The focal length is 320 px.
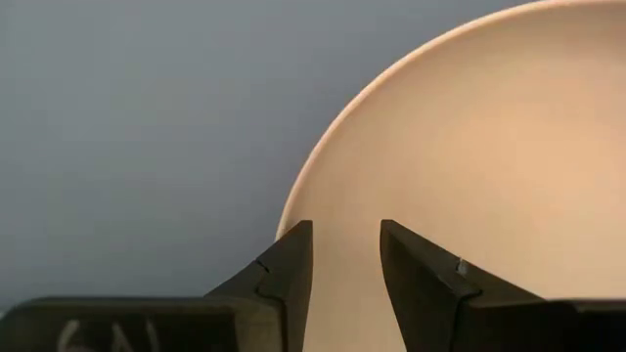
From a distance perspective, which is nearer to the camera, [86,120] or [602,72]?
[602,72]

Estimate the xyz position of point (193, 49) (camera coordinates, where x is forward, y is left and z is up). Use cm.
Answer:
(13.9, 5.4, 5.6)

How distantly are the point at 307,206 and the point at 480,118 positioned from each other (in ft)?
0.242

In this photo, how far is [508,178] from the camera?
4.87 inches

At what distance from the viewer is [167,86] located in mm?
139

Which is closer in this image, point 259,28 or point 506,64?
point 506,64

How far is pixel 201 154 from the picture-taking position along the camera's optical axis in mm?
135

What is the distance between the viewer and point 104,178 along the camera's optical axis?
0.455ft

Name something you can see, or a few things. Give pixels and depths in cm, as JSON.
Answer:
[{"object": "cream plate", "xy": [469, 147], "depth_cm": 12.2}]

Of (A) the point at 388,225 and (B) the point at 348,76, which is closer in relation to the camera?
(A) the point at 388,225

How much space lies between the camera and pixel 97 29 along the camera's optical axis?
0.145 m

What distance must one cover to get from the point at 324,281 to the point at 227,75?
0.311ft

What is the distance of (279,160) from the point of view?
132 millimetres

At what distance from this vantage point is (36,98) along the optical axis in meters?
0.145

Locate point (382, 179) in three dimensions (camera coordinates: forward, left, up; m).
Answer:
(0.122, -0.026, -0.001)

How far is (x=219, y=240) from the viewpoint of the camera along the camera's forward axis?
0.132 m

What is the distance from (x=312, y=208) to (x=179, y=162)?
0.206ft

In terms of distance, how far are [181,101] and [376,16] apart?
9.1 centimetres
